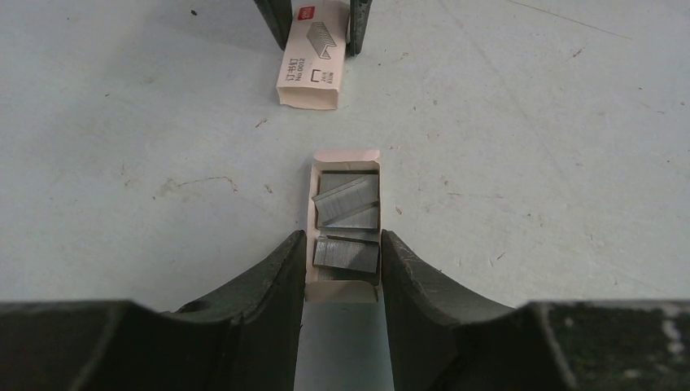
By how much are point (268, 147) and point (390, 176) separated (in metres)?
0.06

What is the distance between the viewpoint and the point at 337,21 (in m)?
0.18

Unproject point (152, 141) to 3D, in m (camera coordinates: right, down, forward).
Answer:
(-0.104, -0.029, 0.185)

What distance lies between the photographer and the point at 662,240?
0.14 metres

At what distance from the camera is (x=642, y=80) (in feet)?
0.55

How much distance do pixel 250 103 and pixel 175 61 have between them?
0.192 feet

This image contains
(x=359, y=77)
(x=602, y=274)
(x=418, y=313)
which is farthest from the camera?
(x=359, y=77)

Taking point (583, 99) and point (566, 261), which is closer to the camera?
point (566, 261)

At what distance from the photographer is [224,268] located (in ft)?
0.52

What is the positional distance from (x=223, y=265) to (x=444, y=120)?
0.410ft

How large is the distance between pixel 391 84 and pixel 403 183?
5.5cm

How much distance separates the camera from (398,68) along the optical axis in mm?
184

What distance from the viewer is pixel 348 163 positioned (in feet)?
0.51

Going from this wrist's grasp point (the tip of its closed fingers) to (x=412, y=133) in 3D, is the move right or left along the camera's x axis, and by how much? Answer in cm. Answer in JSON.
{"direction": "right", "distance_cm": 3.3}

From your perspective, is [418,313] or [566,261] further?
[566,261]

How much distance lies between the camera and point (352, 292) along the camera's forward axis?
0.14 metres

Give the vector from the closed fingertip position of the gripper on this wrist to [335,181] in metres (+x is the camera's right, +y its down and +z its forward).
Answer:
(-0.004, -0.025, 0.009)

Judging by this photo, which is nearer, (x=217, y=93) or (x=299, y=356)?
(x=299, y=356)

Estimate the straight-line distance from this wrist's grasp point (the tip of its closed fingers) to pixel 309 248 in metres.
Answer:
0.01

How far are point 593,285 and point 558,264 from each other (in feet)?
0.05

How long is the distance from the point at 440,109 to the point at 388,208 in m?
0.06

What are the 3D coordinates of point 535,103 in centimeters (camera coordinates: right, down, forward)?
(9.1, -4.5, 16.8)

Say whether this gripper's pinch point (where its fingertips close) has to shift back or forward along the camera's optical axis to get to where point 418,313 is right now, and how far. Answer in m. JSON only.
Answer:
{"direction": "back", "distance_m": 0.081}

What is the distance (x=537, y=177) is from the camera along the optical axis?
15.6cm

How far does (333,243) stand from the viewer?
14.8 cm

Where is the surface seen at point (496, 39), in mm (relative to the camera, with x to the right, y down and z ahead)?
(79, -83, 183)

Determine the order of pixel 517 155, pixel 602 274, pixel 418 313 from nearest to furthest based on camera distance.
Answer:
pixel 418 313, pixel 602 274, pixel 517 155
